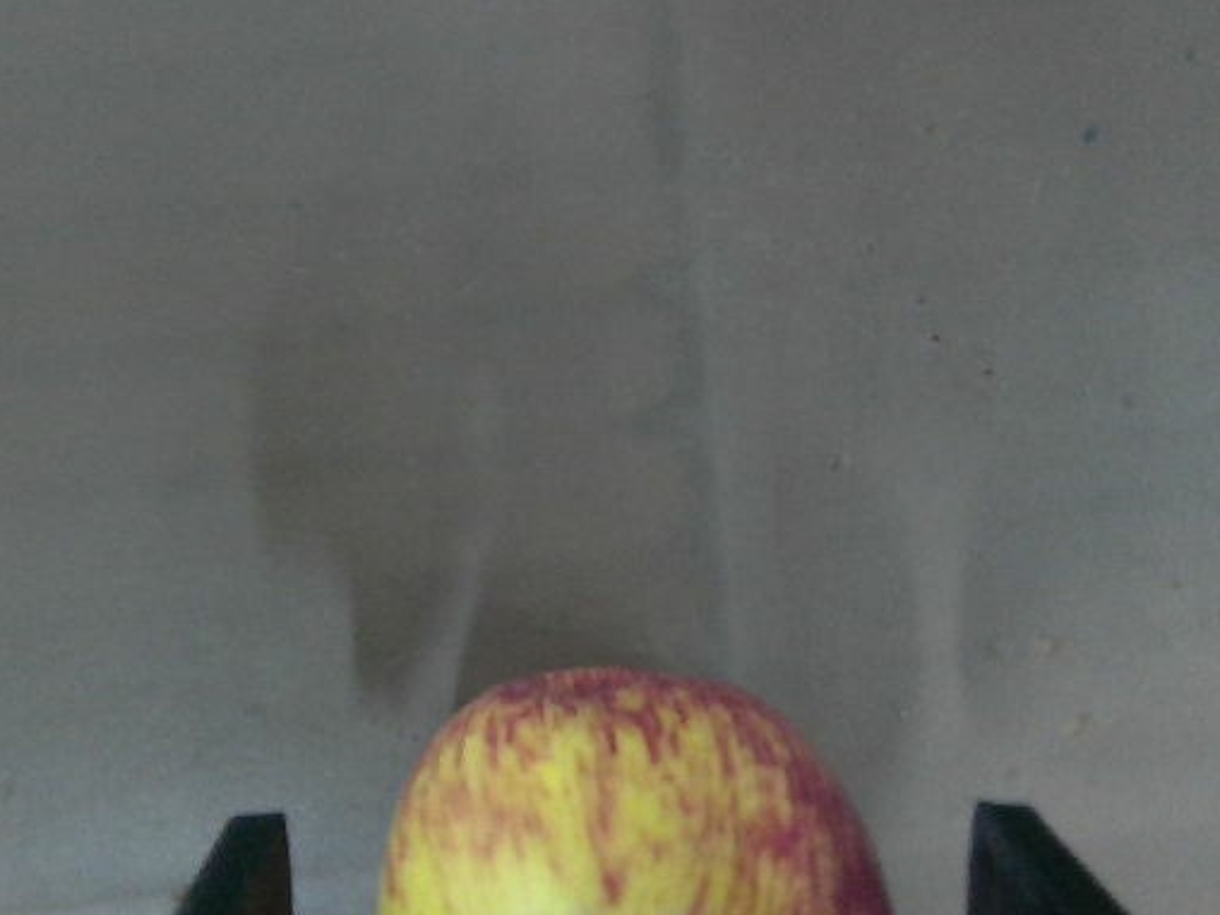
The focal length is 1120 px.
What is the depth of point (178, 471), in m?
0.169
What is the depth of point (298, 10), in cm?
16.3
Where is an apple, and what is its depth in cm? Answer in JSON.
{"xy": [623, 841], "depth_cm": 11.1}
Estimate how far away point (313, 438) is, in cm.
17.0
